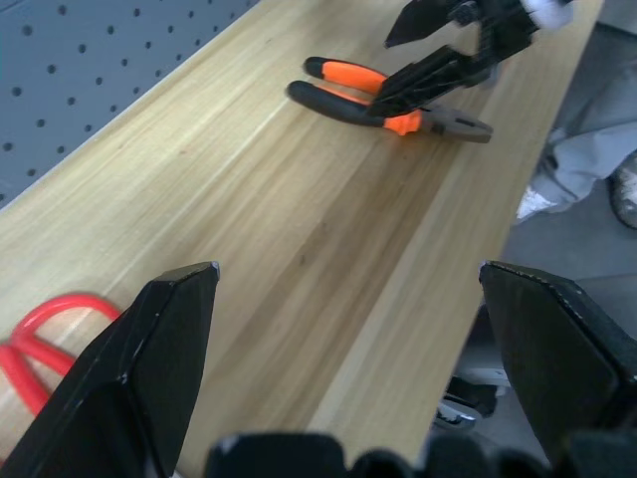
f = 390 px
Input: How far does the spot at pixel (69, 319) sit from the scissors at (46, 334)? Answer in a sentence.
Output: The spot at pixel (69, 319) lies at a distance from the scissors at (46, 334) of about 13 mm.
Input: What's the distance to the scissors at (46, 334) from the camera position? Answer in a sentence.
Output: Measured from the camera, the scissors at (46, 334) is 218 mm away.
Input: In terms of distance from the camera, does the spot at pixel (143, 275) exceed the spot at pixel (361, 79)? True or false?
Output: False.
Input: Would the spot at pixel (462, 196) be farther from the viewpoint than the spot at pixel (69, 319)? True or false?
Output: True.
